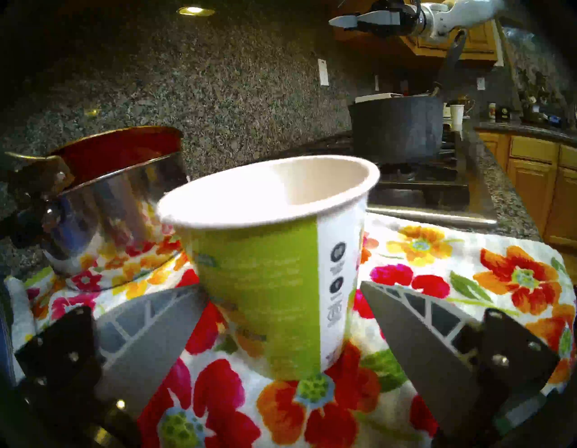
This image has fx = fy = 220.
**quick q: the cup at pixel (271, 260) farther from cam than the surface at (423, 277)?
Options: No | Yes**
No

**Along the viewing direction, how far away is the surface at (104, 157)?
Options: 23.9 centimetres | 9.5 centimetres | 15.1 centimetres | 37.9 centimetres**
15.1 centimetres

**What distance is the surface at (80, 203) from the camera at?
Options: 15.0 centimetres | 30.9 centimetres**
15.0 centimetres

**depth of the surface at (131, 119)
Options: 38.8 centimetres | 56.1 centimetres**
38.8 centimetres

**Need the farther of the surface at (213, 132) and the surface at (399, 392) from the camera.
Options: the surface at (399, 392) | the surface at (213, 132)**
the surface at (213, 132)

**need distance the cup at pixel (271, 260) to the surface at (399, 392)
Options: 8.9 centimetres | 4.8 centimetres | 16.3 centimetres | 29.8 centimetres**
8.9 centimetres

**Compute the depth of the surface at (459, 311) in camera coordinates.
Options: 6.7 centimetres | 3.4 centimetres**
6.7 centimetres

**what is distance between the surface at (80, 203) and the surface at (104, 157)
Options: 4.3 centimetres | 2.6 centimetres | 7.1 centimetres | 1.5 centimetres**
4.3 centimetres

